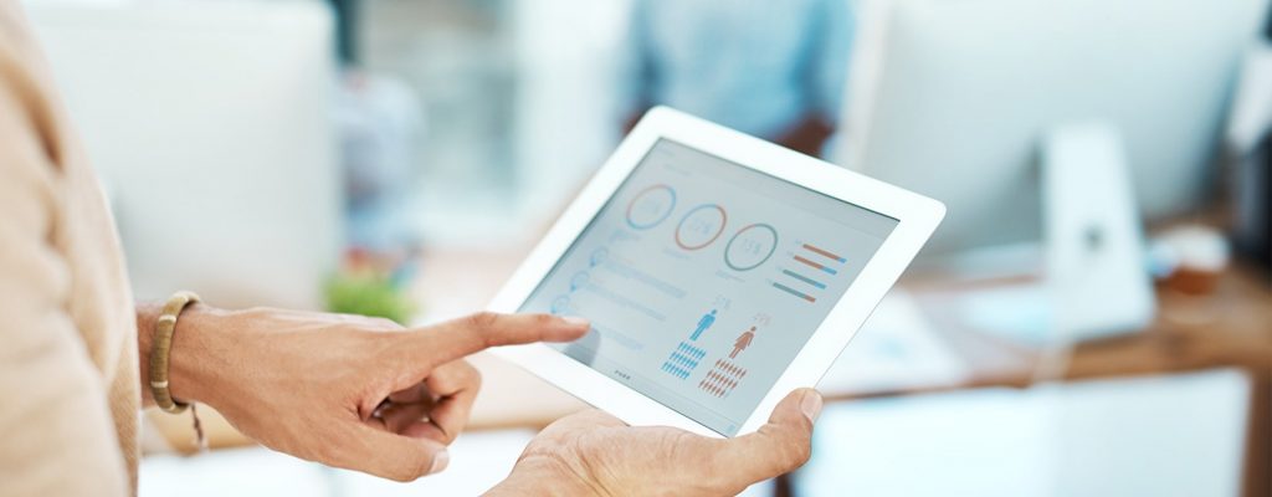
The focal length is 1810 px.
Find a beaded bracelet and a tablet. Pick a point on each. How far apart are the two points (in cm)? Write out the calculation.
Beaded bracelet: pixel (162, 359), depth ≈ 98.9 cm
Tablet: pixel (712, 276), depth ≈ 99.3 cm
Offset across the image ≈ 30.4 cm
Depth offset = 99.3 − 98.9 = 0.4 cm
Distance = √(offset across the image² + depth offset²) = √(30.4² + 0.4²) = 30.4 cm
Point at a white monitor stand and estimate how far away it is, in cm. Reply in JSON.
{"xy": [1066, 251], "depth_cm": 139.3}
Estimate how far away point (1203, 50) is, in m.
1.347
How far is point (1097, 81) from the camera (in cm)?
131.8
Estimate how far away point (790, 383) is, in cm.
93.8
